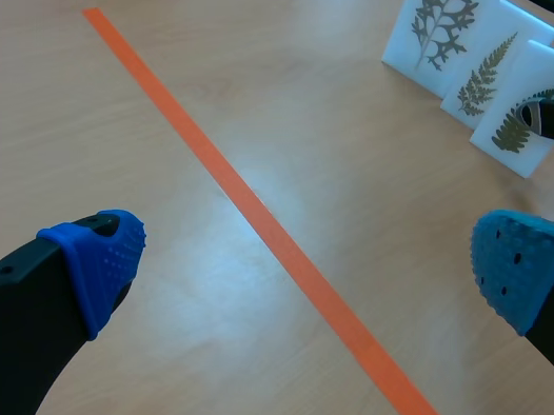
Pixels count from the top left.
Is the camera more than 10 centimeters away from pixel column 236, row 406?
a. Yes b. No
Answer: a.
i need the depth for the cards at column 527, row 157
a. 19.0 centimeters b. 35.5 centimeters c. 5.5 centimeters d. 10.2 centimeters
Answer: b.
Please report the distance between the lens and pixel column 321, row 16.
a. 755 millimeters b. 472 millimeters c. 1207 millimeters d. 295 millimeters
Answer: b.
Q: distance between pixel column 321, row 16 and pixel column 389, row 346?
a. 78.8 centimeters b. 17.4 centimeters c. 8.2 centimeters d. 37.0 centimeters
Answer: d.
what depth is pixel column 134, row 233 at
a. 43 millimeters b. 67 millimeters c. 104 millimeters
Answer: c.
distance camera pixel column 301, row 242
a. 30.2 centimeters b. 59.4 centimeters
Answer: a.
